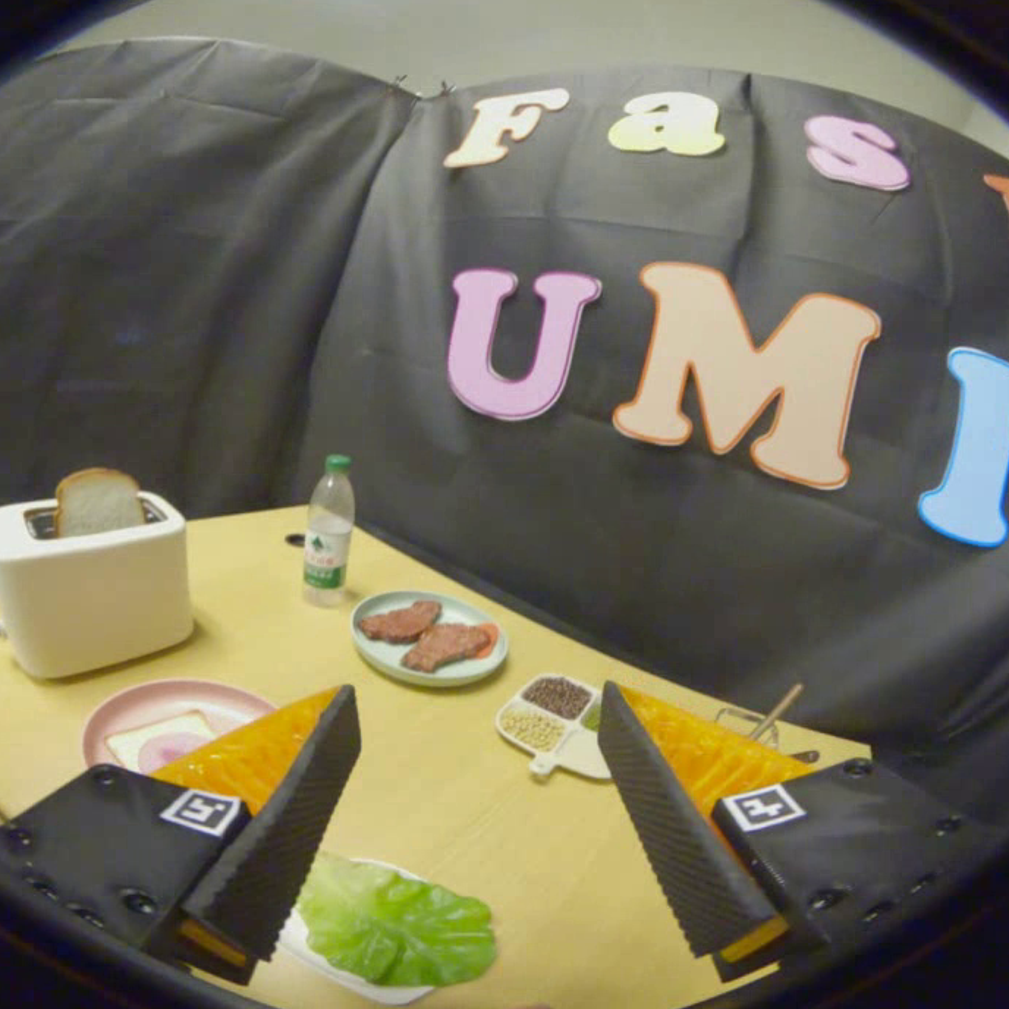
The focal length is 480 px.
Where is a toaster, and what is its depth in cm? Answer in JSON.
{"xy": [91, 590], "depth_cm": 32.6}
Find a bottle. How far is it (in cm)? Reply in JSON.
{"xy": [333, 502], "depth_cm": 59.7}
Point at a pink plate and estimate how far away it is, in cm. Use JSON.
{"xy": [163, 700], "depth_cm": 34.1}
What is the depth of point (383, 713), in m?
0.46
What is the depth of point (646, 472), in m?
0.66
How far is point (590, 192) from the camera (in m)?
0.64
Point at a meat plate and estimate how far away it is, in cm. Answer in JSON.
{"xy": [470, 670], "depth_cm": 56.0}
